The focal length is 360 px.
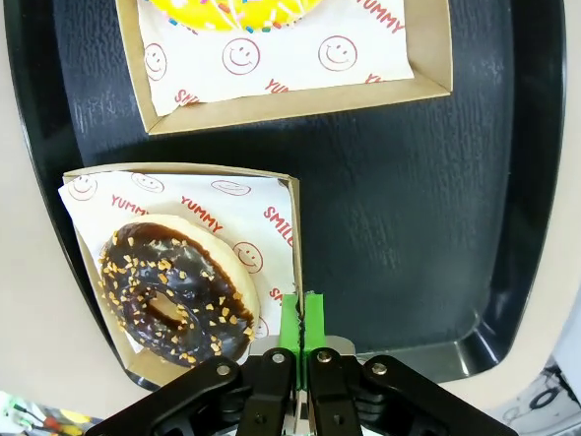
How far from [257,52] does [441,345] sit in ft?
0.77

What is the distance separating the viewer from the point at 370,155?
0.598 feet

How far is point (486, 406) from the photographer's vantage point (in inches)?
11.68

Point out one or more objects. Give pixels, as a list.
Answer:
- chocolate donut (171, 290)

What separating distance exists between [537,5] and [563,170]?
0.11 meters

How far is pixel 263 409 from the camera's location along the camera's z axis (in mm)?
79

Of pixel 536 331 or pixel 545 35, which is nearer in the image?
pixel 545 35

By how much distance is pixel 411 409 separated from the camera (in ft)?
0.27

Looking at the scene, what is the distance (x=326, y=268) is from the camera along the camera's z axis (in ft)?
0.70

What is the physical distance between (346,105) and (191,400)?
0.12 metres

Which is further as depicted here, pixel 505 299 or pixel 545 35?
pixel 505 299

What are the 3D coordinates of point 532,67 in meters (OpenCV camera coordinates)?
(0.126, -0.080, 0.146)

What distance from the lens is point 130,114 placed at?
0.18 m

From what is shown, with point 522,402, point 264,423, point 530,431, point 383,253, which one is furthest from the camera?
point 530,431

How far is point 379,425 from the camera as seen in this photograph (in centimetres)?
9.2

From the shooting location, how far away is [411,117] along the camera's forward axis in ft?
0.56

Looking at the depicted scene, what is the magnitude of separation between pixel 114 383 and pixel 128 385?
0.02 m

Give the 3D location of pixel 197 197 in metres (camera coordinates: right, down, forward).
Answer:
(-0.037, -0.008, 0.141)
